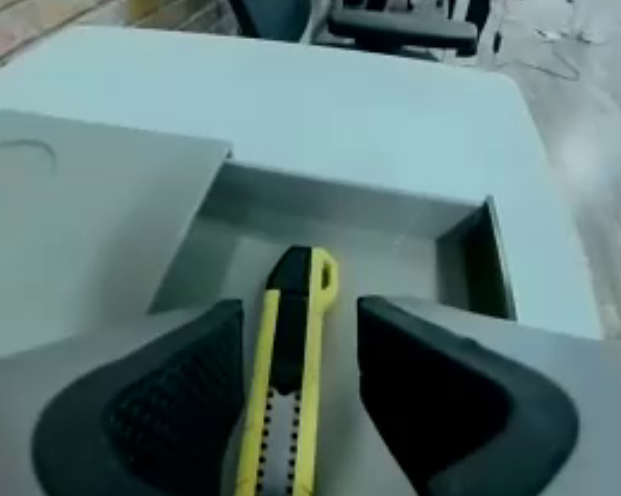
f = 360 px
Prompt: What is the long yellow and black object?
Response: It is a utility knife with a yellow and black handle.

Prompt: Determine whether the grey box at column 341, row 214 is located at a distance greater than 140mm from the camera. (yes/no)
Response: yes

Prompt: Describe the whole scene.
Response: Two dark gripper fingers are positioned on either side of a yellow and black utility knife, which lies in an open grey compartment on a pale table. Part of an office-style chair, a brick wall and a grey floor can be seen in the background.

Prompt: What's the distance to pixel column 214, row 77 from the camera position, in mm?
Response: Around 309mm.

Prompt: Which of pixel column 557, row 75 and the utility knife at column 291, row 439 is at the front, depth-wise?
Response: That would be the utility knife at column 291, row 439.

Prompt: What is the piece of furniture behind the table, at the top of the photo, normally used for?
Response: Sitting on

